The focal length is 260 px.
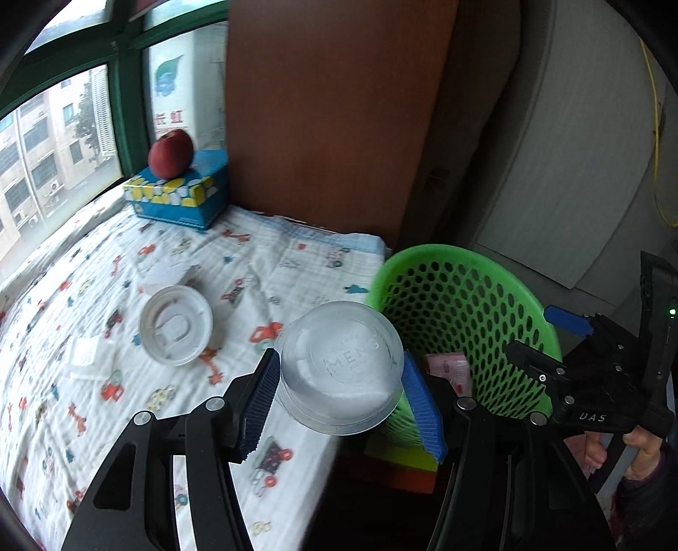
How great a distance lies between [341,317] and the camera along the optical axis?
0.142m

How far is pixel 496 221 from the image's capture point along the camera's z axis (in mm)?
521

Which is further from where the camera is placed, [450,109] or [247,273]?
[450,109]

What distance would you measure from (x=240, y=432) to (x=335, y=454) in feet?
0.589

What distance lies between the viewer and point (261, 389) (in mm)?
87

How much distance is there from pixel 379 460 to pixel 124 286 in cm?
49.4

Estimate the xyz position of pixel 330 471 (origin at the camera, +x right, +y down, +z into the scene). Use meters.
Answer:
(-0.007, 0.164, 0.192)

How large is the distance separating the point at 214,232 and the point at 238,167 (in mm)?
116

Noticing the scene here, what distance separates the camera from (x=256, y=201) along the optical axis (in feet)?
1.366

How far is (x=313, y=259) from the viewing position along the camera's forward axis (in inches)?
14.26

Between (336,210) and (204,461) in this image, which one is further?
(336,210)

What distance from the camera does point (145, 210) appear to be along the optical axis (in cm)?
39.1

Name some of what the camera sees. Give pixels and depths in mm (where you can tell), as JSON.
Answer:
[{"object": "red apple", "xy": [170, 154], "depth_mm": 319}, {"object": "clear round lid", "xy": [176, 324]}, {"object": "blue tissue box", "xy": [178, 197], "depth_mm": 343}, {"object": "cartoon-print cloth", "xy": [106, 276]}, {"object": "clear round plastic bowl", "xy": [339, 373]}, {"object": "green perforated plastic basket", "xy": [466, 271], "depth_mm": 354}]

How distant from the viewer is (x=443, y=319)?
42.0 cm

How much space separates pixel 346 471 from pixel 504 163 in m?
0.709

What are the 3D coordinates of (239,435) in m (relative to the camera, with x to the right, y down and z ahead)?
(-0.028, 0.042, 0.063)

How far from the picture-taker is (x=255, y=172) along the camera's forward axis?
37.5cm

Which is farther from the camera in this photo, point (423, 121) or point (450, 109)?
point (450, 109)
